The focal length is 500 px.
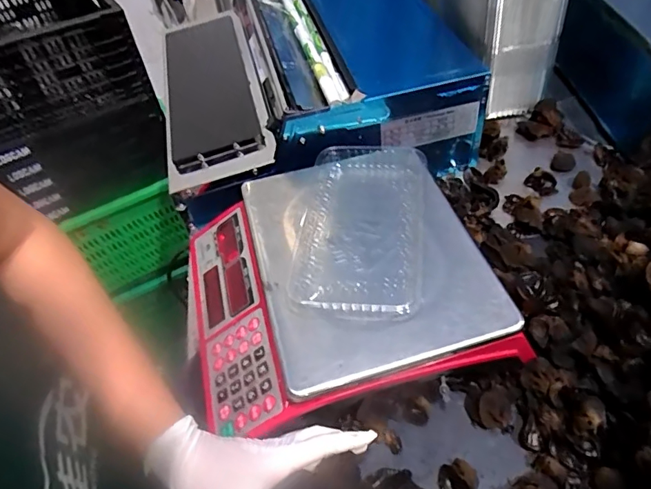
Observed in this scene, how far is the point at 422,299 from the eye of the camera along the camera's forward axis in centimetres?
45.4

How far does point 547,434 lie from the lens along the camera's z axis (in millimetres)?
448

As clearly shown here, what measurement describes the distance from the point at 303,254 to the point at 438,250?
0.463 ft

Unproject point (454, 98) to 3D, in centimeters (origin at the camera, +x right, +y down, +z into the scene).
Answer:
(17.2, -19.5, 65.4)

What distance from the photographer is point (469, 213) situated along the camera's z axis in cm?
66.8

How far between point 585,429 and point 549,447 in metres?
0.04

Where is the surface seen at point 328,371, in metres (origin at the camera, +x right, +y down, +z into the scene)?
(0.003, 0.108, 0.425)

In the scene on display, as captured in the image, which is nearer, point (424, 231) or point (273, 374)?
point (273, 374)

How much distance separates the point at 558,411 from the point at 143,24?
1.34 m

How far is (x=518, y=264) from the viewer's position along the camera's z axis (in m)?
0.60

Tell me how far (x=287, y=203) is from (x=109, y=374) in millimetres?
271

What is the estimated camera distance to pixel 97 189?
3.820 feet

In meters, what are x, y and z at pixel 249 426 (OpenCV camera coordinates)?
(-0.068, 0.165, 0.455)

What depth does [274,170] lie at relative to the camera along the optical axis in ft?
2.11

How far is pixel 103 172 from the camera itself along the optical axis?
1.16 m

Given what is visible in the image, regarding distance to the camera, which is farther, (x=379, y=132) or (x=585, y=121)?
(x=585, y=121)

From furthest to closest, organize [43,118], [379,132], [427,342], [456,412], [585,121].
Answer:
1. [43,118]
2. [585,121]
3. [379,132]
4. [456,412]
5. [427,342]

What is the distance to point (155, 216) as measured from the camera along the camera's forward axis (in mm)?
1279

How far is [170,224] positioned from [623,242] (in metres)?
1.08

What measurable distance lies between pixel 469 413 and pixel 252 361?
0.732ft

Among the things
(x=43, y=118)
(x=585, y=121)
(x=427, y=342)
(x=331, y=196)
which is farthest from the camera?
(x=43, y=118)

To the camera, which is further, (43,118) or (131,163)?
(131,163)

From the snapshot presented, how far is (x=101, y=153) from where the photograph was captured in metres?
1.14
